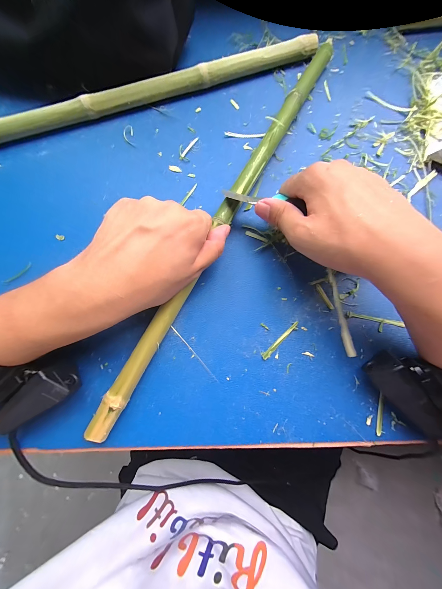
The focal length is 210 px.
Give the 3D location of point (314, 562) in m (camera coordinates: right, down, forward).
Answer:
(0.164, 0.473, 0.378)

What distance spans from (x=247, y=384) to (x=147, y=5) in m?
0.410

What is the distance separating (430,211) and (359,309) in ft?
0.485

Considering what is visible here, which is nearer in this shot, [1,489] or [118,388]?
[118,388]

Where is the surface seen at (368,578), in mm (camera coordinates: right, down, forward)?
(630, 1216, 918)

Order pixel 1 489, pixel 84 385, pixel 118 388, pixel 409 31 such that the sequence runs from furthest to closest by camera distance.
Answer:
pixel 1 489 → pixel 409 31 → pixel 84 385 → pixel 118 388

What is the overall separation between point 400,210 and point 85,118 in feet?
1.145

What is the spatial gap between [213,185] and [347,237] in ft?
0.551

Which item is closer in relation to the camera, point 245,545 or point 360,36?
point 245,545

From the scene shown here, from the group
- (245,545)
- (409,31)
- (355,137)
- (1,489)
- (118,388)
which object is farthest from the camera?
(1,489)

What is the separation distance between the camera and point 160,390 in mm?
215

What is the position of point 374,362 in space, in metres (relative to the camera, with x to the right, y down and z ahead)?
(0.145, 0.064, 0.203)

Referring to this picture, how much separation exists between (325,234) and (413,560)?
1.408 m

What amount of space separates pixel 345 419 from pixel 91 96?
455 mm

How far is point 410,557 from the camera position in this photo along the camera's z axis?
82.7 centimetres

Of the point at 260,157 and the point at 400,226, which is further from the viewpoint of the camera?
the point at 260,157

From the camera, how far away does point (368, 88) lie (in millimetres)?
285

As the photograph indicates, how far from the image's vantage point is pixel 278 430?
20.8 cm

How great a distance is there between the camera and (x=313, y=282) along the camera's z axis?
234 millimetres

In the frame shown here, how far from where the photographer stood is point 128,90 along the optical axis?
0.855 ft

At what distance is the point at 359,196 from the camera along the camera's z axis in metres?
0.163

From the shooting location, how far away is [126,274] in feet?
0.534

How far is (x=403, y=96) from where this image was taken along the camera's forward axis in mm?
279
